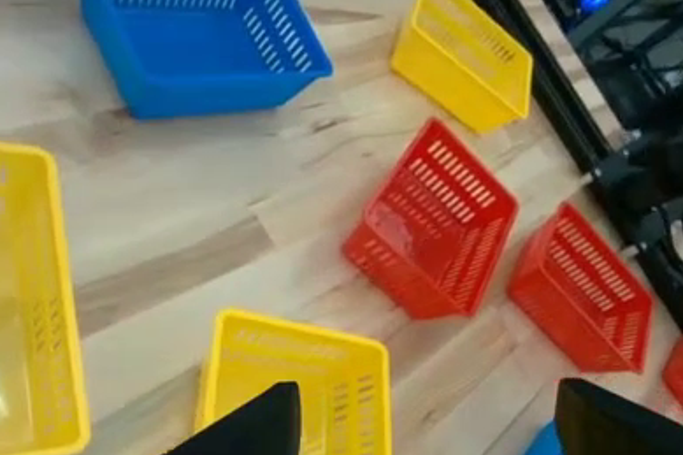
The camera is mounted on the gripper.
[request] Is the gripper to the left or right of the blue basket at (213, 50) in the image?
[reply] Right.
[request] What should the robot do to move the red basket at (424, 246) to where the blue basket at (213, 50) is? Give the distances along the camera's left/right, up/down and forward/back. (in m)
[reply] Left by 0.169 meters, up by 0.147 meters, back by 0.062 meters.
